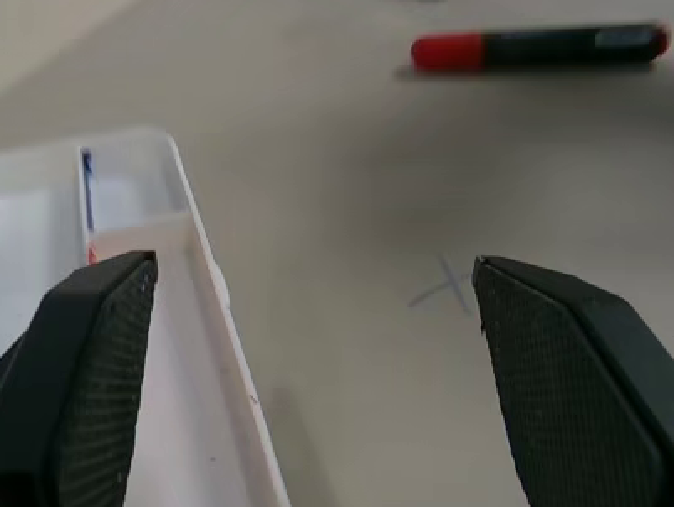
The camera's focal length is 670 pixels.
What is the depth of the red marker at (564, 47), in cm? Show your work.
Actual span ≈ 13.7 cm
Edge pixels: (413, 55), (667, 42)
Apparent span = √((667 - 413)² + (55 - 42)²) = 254 px
Distance = focal length · actual span / apparent span = 670 · 13.7 / 254 = 36.1 cm
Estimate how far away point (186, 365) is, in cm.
21.0
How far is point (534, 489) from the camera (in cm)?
8.3
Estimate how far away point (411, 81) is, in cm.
35.3
